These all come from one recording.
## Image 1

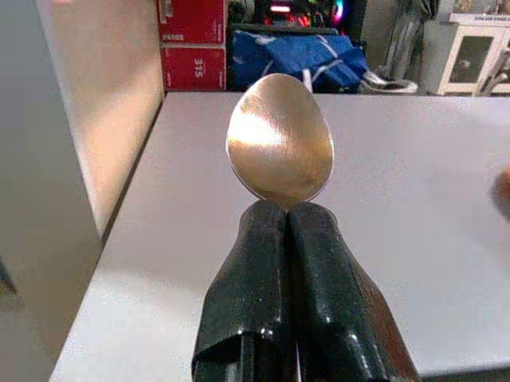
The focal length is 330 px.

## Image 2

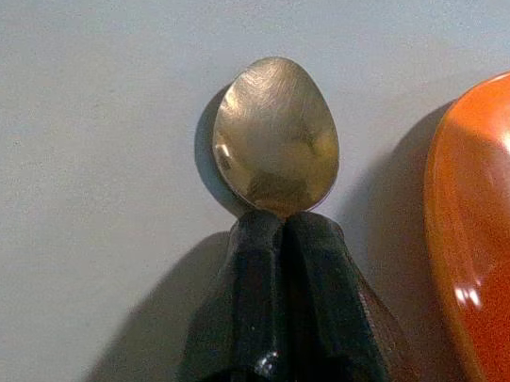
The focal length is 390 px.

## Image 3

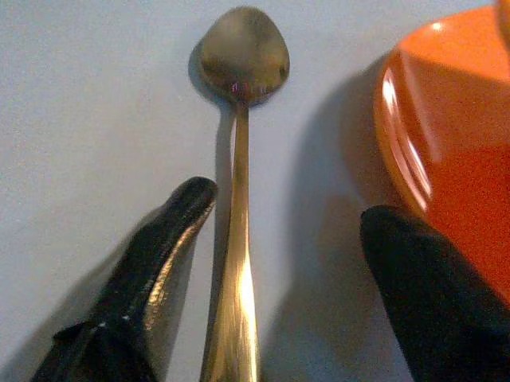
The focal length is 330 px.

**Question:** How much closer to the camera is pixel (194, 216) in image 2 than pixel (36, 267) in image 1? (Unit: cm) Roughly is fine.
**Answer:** 17 centimetres

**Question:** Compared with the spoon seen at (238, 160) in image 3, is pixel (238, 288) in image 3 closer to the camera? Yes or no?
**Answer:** yes

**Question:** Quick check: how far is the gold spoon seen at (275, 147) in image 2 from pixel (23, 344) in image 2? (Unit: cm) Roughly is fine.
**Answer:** about 8 centimetres

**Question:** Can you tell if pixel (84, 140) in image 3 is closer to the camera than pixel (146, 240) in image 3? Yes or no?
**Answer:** no

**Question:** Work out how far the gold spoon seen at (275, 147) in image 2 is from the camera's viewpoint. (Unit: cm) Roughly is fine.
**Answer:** about 11 centimetres

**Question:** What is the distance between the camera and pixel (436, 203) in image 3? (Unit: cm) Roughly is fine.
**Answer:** about 12 centimetres

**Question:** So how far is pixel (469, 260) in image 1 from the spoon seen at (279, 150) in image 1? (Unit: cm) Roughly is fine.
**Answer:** about 22 centimetres

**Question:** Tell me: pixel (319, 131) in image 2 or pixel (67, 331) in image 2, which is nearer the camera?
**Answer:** pixel (67, 331) in image 2

